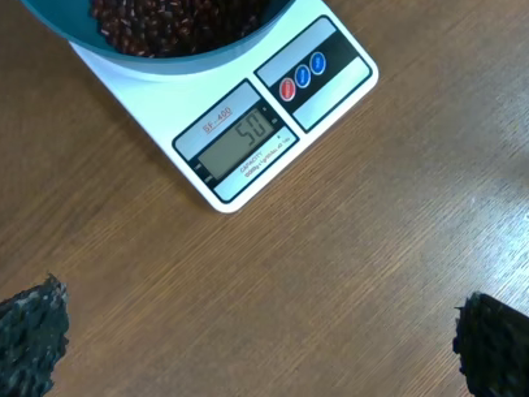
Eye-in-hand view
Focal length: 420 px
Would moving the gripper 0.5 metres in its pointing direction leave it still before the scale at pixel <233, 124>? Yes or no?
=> no
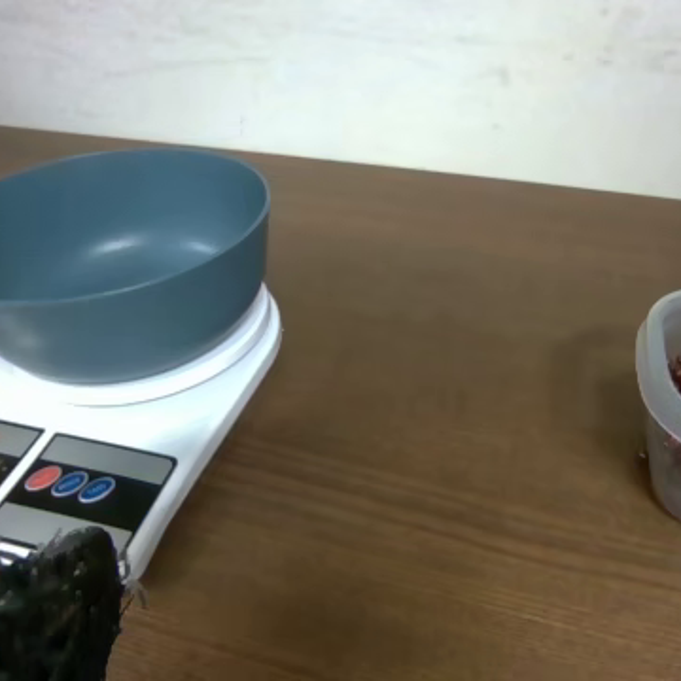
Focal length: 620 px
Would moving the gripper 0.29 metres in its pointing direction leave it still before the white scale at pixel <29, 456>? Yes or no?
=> no
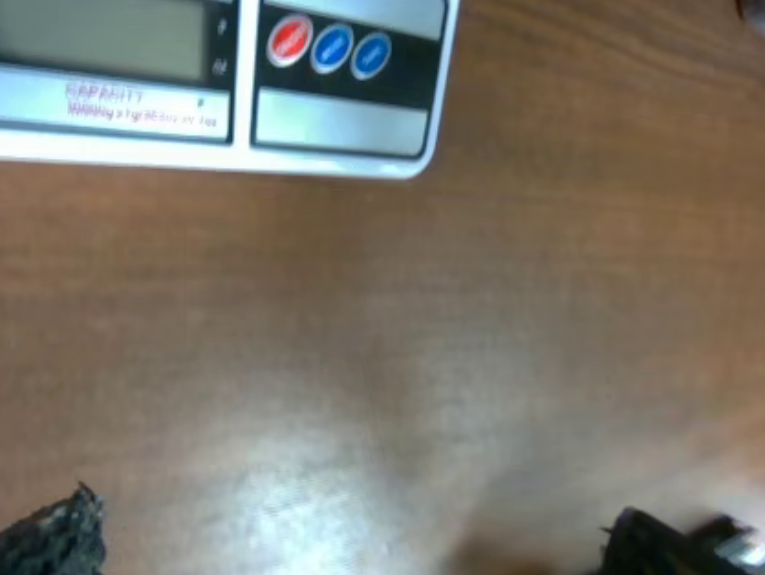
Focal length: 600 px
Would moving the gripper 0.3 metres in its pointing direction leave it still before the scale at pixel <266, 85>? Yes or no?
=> no
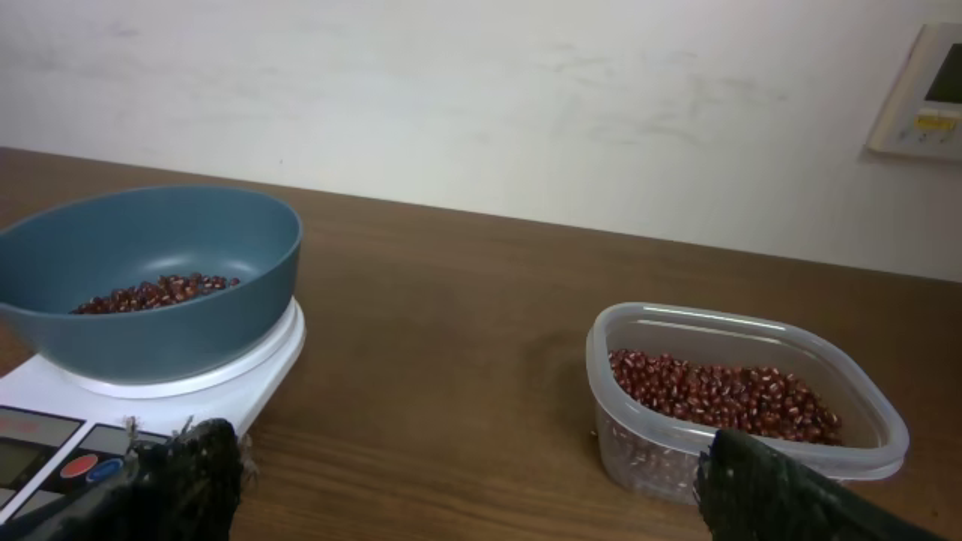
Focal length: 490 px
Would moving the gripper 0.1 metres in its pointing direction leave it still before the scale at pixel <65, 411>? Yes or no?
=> yes
